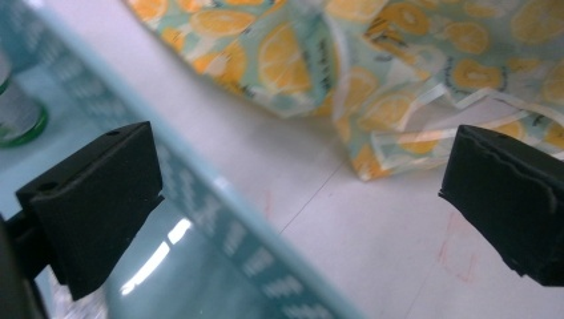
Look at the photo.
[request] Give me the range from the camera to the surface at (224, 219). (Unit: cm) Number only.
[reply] 12.0
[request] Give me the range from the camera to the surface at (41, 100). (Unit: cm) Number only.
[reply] 18.8
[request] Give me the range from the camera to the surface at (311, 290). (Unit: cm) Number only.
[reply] 10.0
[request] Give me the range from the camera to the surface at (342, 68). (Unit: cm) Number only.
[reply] 15.3
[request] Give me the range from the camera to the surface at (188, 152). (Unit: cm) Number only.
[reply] 10.9
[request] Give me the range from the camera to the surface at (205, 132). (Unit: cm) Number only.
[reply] 20.4
